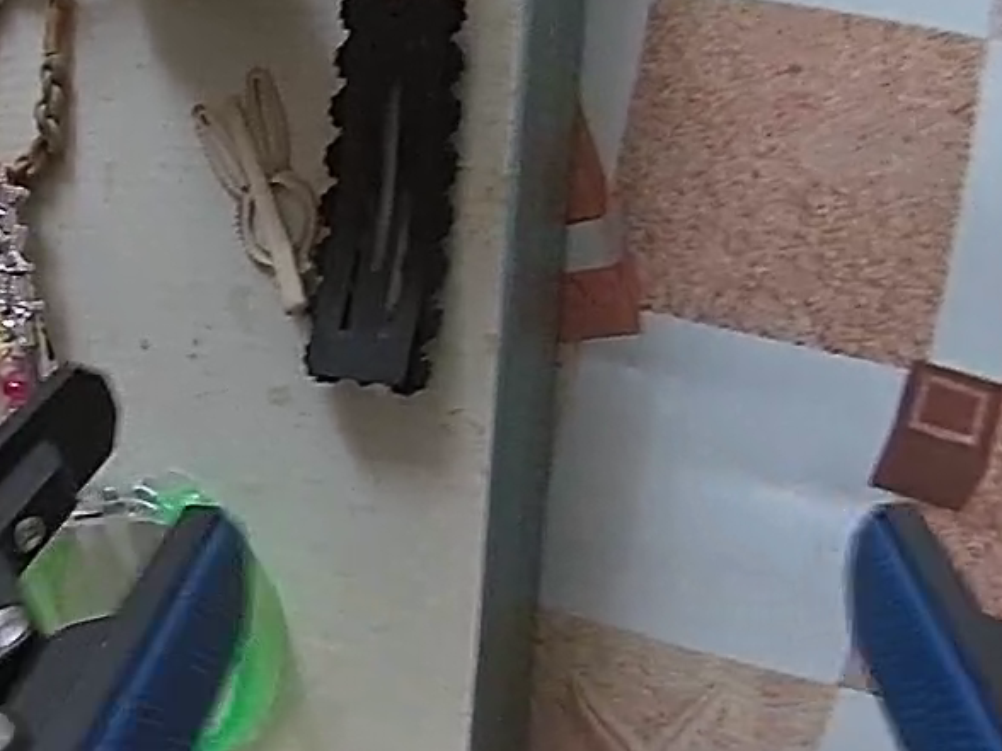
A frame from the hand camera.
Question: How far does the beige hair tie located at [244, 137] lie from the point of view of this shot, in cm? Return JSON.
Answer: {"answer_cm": 22.3}

